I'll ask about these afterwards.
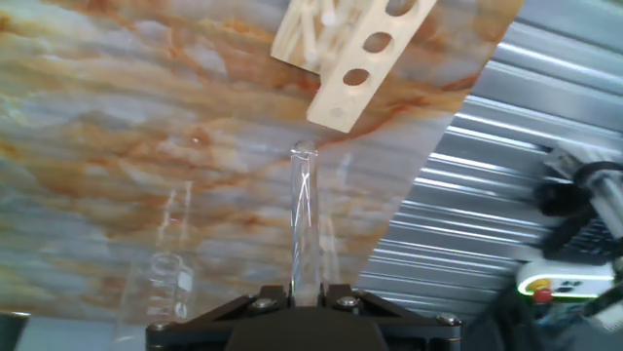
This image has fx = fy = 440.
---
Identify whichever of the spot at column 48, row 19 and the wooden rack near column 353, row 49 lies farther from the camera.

the spot at column 48, row 19

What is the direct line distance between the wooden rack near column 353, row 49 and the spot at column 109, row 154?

about 11.5 inches

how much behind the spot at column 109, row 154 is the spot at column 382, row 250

about 6.1 inches

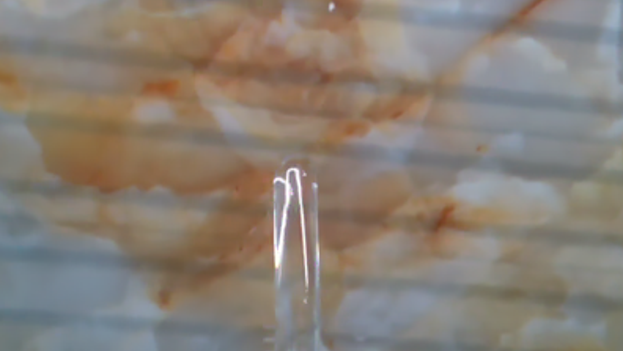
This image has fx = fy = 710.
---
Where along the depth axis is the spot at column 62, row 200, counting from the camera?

about 16.2 inches

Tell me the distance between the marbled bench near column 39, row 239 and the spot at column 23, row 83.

about 3.6 inches

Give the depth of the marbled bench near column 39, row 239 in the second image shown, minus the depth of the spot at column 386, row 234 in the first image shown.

-6.6 inches

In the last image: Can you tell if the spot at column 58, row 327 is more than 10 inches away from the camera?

yes

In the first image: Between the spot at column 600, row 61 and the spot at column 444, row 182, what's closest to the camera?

the spot at column 600, row 61

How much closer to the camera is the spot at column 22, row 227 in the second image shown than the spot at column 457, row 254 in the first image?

8.3 inches

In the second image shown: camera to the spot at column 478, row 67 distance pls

about 16.1 inches

